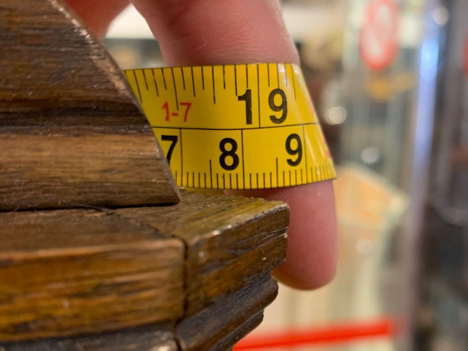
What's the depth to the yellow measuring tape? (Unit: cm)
14.2cm or so.
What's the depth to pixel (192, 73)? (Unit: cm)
13.8cm or so.
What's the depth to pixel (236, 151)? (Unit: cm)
14.2cm or so.
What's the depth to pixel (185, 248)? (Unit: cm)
9.6cm or so.
